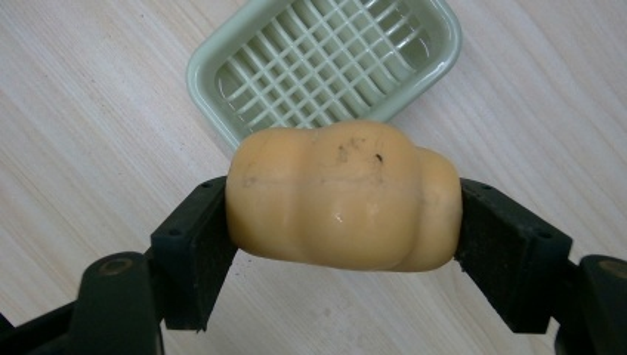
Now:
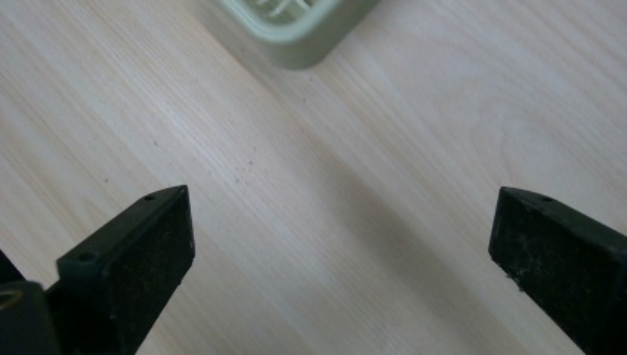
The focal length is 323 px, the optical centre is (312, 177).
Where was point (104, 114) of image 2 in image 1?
[114, 204]
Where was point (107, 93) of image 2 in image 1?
[117, 186]
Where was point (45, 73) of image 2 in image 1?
[54, 159]
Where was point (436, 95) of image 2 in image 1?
hidden
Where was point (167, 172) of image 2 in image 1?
hidden
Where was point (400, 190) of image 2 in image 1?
[371, 290]
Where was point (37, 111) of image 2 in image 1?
[46, 194]
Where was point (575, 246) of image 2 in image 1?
on the gripper
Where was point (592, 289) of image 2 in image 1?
on the gripper
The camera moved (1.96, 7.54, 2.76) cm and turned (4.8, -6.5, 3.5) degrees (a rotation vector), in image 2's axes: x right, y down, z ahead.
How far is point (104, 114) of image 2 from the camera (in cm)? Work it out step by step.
Match in image 1: (114, 204)
Lens distortion: small
With the camera's turn undone = (114, 204) rotated by (-4.8, 6.5, -3.5) degrees = (162, 240)
Shift in y = 240 - 114 = 126 px
Pixels from centre = 240 - 177 = 63 px
Depth = (focal length × move down - pixels from centre × move ahead) / shift = (323 × 7.54 - 63 × 2.76) / 126 = (2435.42 - 173.88) / 126 = 2261.54 / 126 = 17.9 cm
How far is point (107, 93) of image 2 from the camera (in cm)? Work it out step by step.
Match in image 1: (117, 186)
Lens distortion: small
With the camera's turn undone = (117, 186) rotated by (-4.8, 6.5, -3.5) degrees = (164, 222)
Shift in y = 222 - 93 = 129 px
Pixels from centre = 222 - 177 = 45 px
Depth = (focal length × move down - pixels from centre × move ahead) / shift = (323 × 7.54 - 45 × 2.76) / 129 = (2435.42 - 124.2) / 129 = 2311.22 / 129 = 17.9 cm
